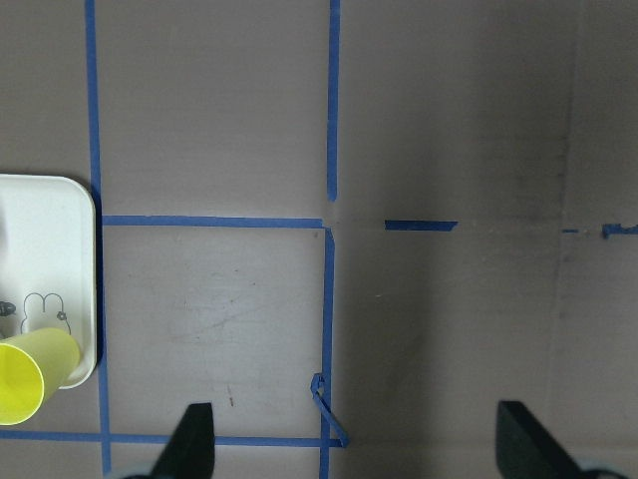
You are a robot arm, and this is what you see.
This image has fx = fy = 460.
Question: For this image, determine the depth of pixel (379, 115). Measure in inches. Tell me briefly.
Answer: Pixel (379, 115) has a depth from the camera of 18.2 inches.

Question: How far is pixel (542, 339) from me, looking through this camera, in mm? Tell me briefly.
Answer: The range from the camera to pixel (542, 339) is 489 millimetres.

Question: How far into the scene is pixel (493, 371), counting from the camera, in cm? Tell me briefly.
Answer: The z-distance from the camera to pixel (493, 371) is 49.4 centimetres.

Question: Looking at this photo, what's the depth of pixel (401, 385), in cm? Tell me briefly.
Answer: Pixel (401, 385) lies at roughly 49.6 centimetres from the camera.

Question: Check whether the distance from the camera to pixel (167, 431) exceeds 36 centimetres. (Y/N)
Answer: Y

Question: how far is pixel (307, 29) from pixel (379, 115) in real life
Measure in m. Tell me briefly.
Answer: Going straight from pixel (379, 115) to pixel (307, 29) covers 0.109 metres.

